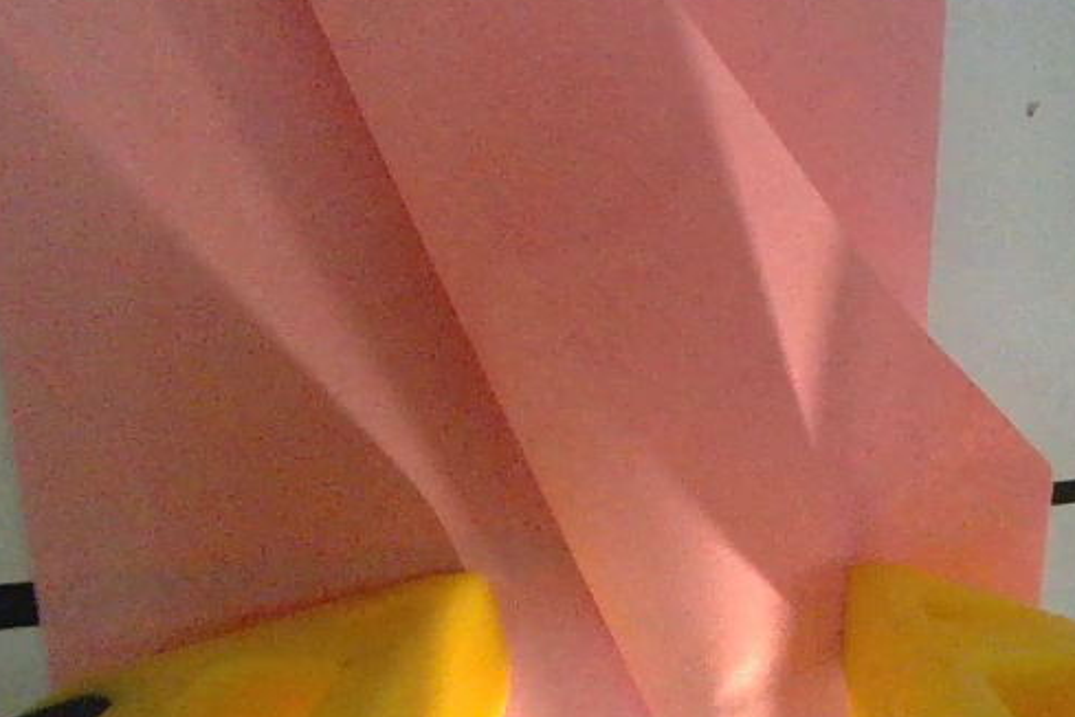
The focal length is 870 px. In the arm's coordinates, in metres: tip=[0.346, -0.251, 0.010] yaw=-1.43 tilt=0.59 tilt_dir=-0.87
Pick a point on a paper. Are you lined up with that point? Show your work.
Paper: at (541, 240)
Spot straight below the gripper: (655, 605)
Gap right in the image ≈ -0.011 m
Gap up in the image ≈ 0.040 m
Image right, in the arm's axes = (cos(yaw), sin(yaw)) = (cos(-1.43), sin(-1.43)) = (0.140, -0.990)
Image up, in the arm's axes = (-sin(yaw), cos(yaw)) = (0.990, 0.140)
Move = gap right · image right + gap up · image up = -0.011 · (0.140, -0.990) + 0.040 · (0.990, 0.140) = (0.038, 0.016) m
Target = tip + move = (0.346, -0.251) + (0.038, 0.016) = (0.384, -0.235) m
Distance to move = √(0.038² + 0.016²) = 0.041 m
Lined up (within 0.02 m)? 0.041 ≥ 0.02, so no
